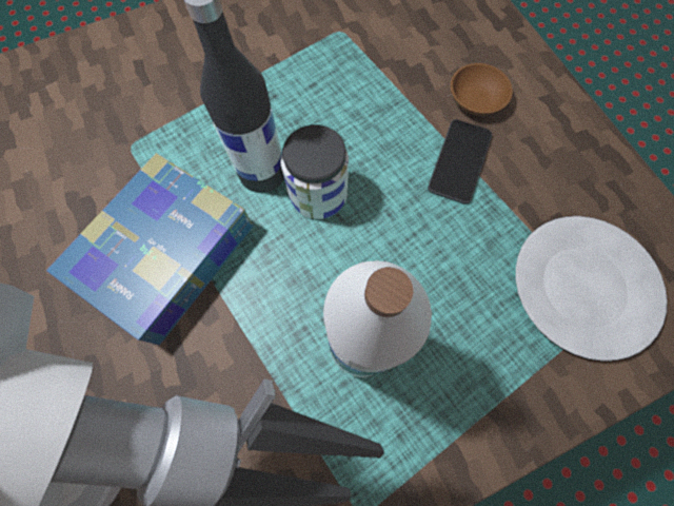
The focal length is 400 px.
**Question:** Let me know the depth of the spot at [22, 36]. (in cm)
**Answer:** Estimated at 151.3 cm.

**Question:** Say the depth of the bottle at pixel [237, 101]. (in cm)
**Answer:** I'd estimate 43.2 cm.

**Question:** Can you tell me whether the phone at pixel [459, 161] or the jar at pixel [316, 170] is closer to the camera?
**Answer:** The jar sits closer.

